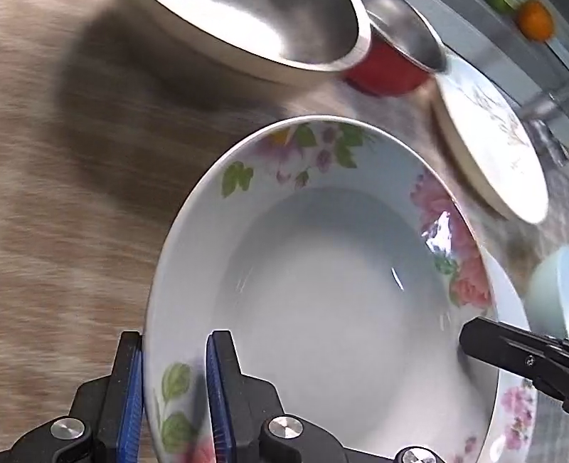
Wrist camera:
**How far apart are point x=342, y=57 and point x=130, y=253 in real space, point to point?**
15.1 cm

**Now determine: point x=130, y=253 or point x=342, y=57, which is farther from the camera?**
Point x=342, y=57

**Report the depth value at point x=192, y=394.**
11.6 cm

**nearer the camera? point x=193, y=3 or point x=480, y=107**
Point x=193, y=3

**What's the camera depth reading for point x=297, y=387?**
15.7 cm

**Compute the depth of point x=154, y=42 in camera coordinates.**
18.0 cm

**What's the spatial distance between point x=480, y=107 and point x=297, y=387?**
40.2 cm

